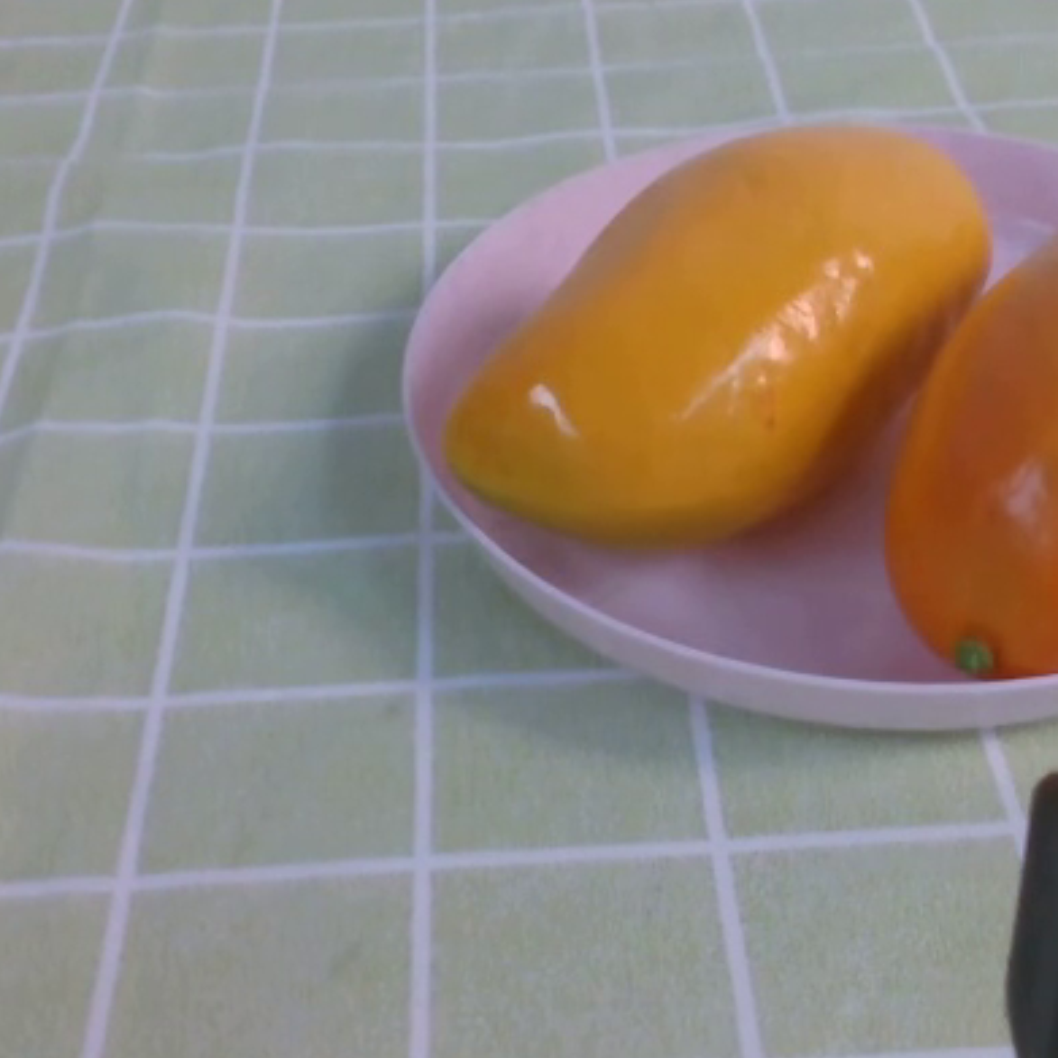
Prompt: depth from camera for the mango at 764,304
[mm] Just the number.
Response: 278

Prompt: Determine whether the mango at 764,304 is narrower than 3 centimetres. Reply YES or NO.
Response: NO

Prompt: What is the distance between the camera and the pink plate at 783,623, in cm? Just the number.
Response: 29.0

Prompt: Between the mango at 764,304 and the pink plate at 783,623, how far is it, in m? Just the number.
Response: 0.056

